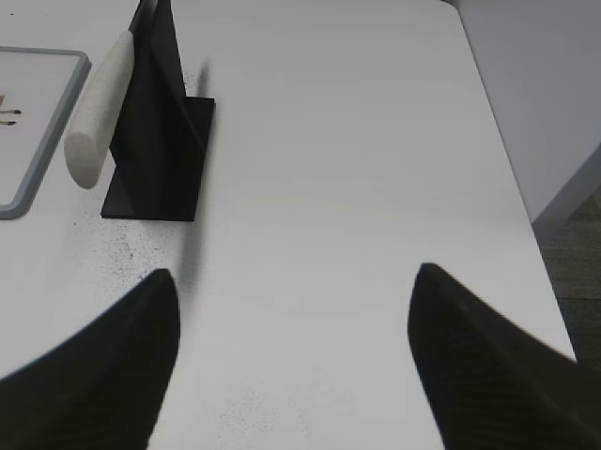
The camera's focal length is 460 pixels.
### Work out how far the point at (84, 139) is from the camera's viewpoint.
25 cm

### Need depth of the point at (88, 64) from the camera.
51 cm

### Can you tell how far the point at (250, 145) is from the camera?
46 cm

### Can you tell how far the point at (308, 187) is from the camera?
43 cm

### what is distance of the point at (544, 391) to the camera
7 cm

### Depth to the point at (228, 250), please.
39 cm

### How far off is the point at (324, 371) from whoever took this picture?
33 cm

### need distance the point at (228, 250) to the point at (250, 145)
12 cm

